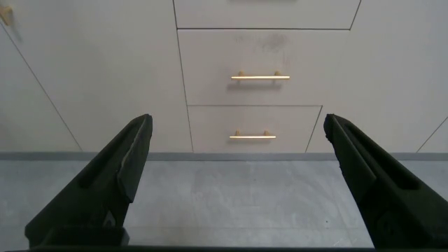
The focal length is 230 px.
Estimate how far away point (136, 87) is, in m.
0.65
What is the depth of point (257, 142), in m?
0.82
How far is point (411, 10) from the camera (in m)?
0.52
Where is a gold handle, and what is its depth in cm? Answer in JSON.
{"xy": [277, 76], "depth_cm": 60.8}
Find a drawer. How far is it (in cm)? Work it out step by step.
Position in the image: (287, 121)
Edges: (190, 129), (312, 129)
Span in pixels = 312 − 190 = 122 px
Actual span ≈ 41.4 cm
Distance from the camera = focal length × actual span / span in pixels = 230 × 41.4 / 122 = 78.0 cm
